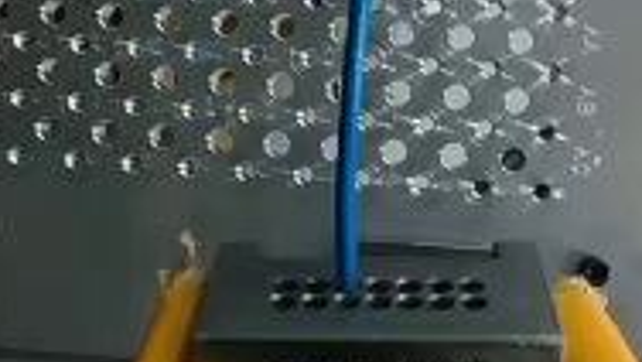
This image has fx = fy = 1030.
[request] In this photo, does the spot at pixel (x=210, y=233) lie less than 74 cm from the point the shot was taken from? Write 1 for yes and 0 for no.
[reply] 1
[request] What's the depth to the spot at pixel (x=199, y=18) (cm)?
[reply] 35.0 cm
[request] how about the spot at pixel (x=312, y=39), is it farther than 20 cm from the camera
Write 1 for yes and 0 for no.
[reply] 1
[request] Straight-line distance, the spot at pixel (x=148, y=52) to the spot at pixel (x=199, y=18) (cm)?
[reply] 2.1 cm
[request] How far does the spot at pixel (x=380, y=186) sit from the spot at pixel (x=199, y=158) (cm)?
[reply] 6.3 cm
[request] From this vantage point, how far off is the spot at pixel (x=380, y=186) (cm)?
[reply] 34.6 cm
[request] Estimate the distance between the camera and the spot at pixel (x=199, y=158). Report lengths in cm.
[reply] 35.3 cm
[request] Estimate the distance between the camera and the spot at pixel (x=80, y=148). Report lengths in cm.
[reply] 35.8 cm
